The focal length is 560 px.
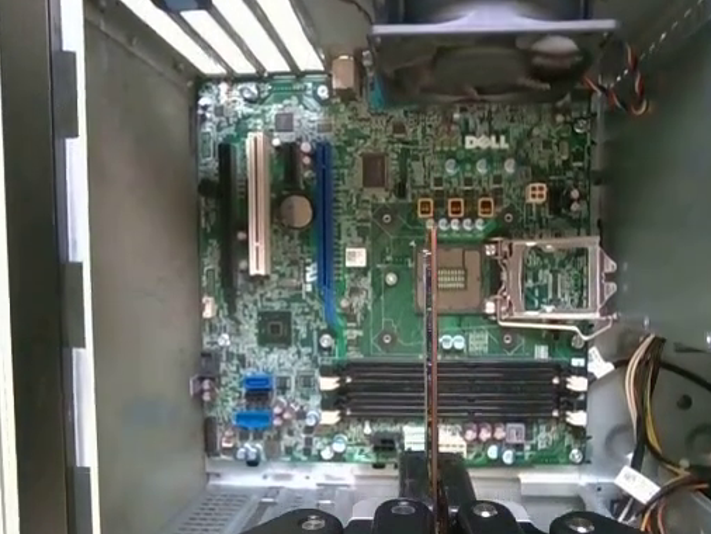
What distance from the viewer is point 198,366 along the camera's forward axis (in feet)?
1.180

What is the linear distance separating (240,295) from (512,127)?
0.654ft

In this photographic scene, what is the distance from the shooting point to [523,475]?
13.62 inches

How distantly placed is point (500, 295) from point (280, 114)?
0.177 m

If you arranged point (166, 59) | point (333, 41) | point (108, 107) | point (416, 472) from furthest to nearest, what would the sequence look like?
point (166, 59), point (333, 41), point (108, 107), point (416, 472)

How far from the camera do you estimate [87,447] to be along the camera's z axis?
0.695 ft

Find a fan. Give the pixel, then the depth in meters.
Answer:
(484, 27), 0.202 meters

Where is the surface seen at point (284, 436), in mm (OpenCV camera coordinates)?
(-45, 109, 356)

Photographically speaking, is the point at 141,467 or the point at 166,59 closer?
the point at 141,467

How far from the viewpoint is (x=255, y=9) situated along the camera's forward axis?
26.7 centimetres

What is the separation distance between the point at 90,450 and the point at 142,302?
100 mm

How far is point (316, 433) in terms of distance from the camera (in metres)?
0.354

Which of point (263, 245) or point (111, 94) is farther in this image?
point (263, 245)

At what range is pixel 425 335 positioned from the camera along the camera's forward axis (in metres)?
0.344

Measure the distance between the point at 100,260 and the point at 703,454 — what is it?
36.9cm

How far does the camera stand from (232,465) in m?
0.368

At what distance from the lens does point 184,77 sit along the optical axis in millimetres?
351

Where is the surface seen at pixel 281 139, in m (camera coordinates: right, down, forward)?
(-0.045, -0.078, 0.350)
